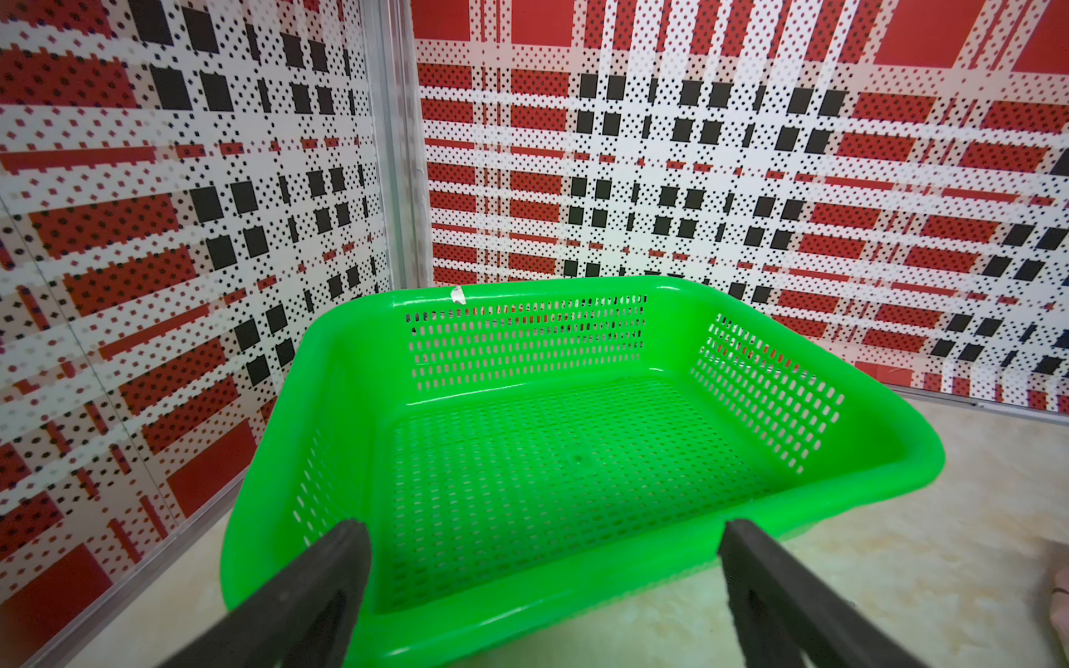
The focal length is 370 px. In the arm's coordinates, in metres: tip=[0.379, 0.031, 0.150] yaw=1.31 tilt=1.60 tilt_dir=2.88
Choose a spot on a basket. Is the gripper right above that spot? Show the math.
Basket: pixel (543, 432)
Going straight down, the gripper lands: below the picture
Offset right in the picture ≈ 0.014 m
Offset up in the picture ≈ 0.198 m
Picture right, in the arm's axes = (cos(yaw), sin(yaw)) = (cos(1.31), sin(1.31)) = (0.258, 0.966)
Picture up, in the arm's axes = (-sin(yaw), cos(yaw)) = (-0.966, 0.258)
Move = offset right × picture right + offset up × picture up = 0.014 × (0.258, 0.966) + 0.198 × (-0.966, 0.258) = (-0.188, 0.065) m
Target = tip + move = (0.379, 0.031) + (-0.188, 0.065) = (0.191, 0.096) m
Distance to move = √((-0.188)² + 0.065²) = 0.199 m
Lined up (within 0.02 m)? 0.199 ≥ 0.02, so no
